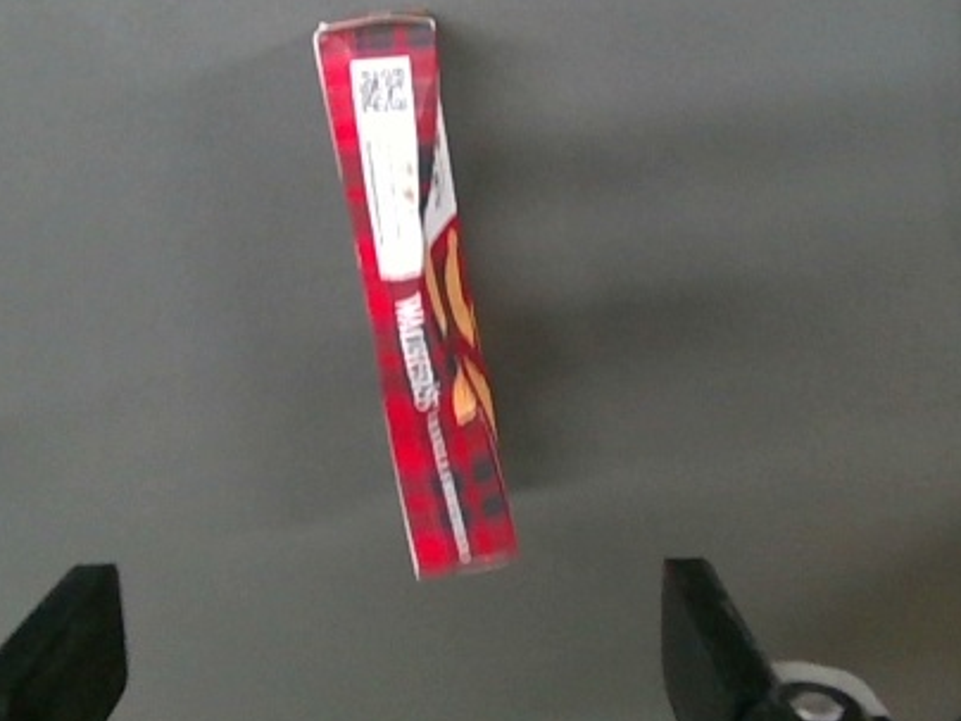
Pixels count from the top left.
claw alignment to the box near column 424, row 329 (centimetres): right 0.3 / up 0.4
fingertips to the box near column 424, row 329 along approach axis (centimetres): 16.9
